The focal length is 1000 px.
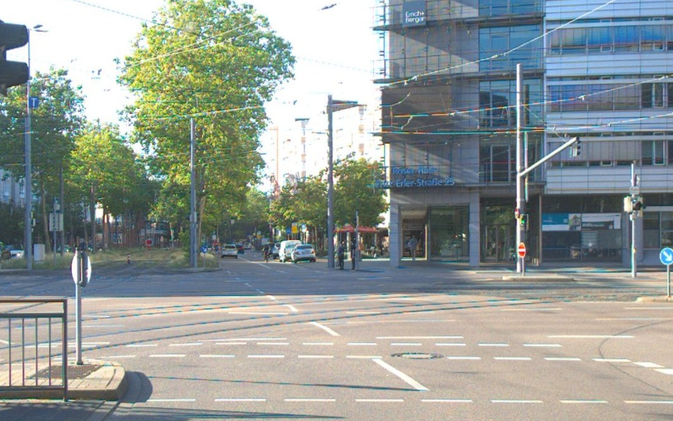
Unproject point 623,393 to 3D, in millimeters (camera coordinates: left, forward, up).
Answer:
(-3083, 10825, -1872)

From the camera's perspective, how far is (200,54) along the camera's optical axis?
68.0 metres

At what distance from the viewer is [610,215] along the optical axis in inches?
2469

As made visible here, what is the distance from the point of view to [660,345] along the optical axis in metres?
16.0

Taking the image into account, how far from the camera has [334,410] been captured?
30.8ft

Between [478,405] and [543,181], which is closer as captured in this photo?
[478,405]

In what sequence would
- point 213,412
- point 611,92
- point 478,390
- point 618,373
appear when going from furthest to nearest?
1. point 611,92
2. point 618,373
3. point 478,390
4. point 213,412

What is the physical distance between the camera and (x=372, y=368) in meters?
12.8

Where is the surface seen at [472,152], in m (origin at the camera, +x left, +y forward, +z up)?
(-8.52, 63.51, 3.48)

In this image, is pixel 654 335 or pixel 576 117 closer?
pixel 654 335

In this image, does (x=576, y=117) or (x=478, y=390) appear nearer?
(x=478, y=390)

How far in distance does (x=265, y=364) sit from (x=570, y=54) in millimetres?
51937

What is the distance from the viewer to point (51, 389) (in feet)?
31.7

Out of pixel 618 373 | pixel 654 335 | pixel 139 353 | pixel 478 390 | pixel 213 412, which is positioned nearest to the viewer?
pixel 213 412

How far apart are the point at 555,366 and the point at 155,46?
56150mm

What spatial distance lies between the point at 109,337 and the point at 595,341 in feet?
26.9

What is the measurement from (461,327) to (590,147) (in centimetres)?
4471

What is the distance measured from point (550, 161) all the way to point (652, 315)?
40713mm

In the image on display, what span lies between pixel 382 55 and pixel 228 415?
5667 cm

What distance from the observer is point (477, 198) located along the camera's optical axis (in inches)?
2495

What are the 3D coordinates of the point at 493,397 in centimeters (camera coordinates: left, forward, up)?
(-161, 1030, -184)

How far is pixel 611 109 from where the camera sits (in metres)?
60.9

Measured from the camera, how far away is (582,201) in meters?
63.1
